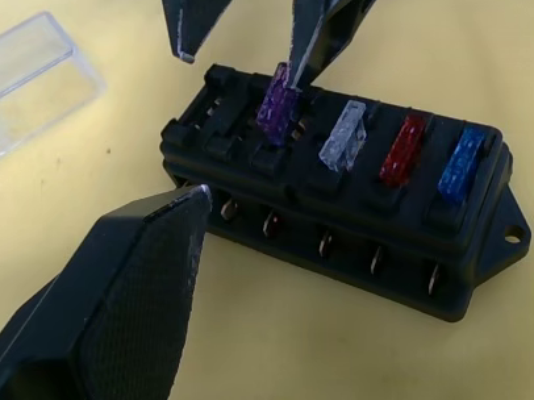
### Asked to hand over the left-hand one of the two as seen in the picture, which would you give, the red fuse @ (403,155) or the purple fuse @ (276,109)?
the purple fuse

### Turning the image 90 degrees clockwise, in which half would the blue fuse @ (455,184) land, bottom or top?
bottom

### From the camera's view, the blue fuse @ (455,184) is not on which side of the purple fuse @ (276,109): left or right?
left

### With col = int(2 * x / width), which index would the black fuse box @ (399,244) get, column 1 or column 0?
column 1

